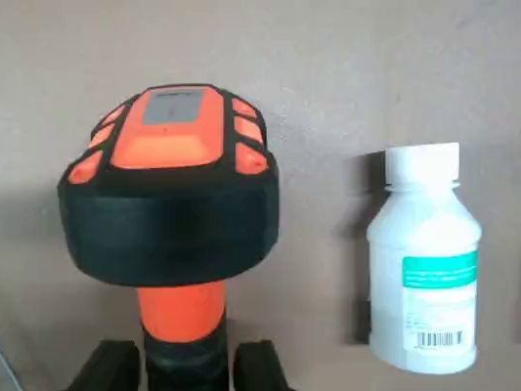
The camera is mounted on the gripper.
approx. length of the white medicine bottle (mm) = 99
